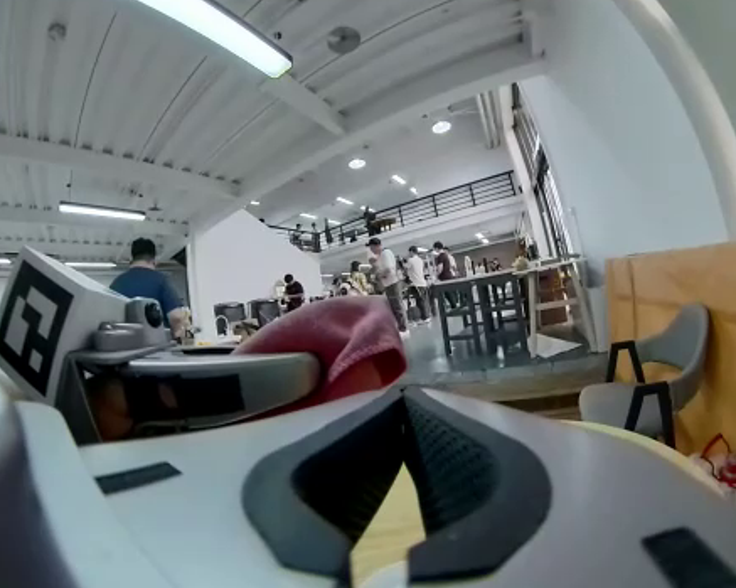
How far is the point at x=561, y=342 beyond the point at x=565, y=304 as seen from the camera?
Answer:
29 cm
How far is the point at x=231, y=315 beyond the point at x=413, y=108 as seen from the camera?
Answer:
266 cm
How far does the camera sit from the point at x=344, y=105?
Answer:
208 cm
I'd like to know the distance between the point at x=231, y=315 and the point at x=561, y=342.
Answer:
504 cm
